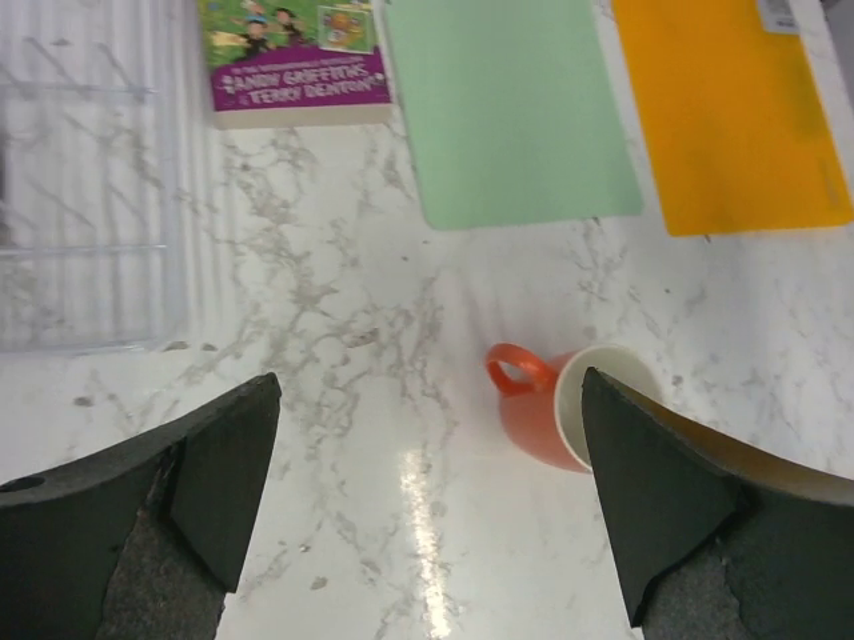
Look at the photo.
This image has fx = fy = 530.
Q1. Mirror this picture across its horizontal midline: is the white dish rack at <90, 223> now left or right of centre?
A1. left

Q2. Would the white dish rack at <90, 223> be cut away before the middle if you cropped the photo bit by bit from its left side?
A2. yes

